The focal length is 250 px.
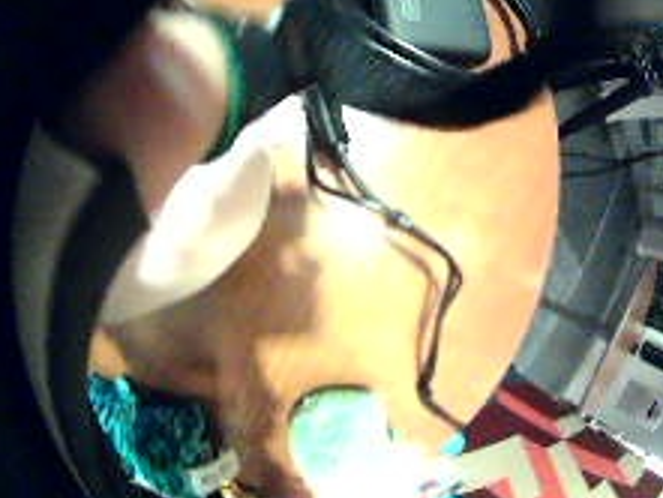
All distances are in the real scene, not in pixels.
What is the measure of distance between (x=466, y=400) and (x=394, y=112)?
0.231m

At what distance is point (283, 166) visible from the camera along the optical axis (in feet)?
0.393

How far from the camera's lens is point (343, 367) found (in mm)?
141

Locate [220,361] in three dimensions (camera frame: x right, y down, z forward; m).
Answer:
(-0.073, 0.068, 0.137)

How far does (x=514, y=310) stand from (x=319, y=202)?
16.7cm

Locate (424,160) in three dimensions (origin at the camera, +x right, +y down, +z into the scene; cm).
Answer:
(5.0, -5.0, 12.5)

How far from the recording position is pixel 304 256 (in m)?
0.127

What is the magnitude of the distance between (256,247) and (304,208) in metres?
0.033

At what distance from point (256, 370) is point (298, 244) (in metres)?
0.083

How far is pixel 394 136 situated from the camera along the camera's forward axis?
0.123 metres

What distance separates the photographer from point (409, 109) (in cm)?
12.0

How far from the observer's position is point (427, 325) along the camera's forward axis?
140 millimetres

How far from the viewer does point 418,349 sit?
0.465 feet

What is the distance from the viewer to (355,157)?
0.412 feet

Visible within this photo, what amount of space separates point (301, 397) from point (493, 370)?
15.8 centimetres

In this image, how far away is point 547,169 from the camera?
0.421 ft

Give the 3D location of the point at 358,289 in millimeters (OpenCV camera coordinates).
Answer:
(14, 22, 133)

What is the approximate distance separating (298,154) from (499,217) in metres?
0.131
